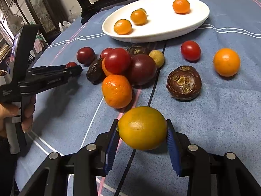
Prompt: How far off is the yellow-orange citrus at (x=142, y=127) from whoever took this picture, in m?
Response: 0.094 m.

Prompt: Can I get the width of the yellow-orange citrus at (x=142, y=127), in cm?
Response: 3.9 cm.

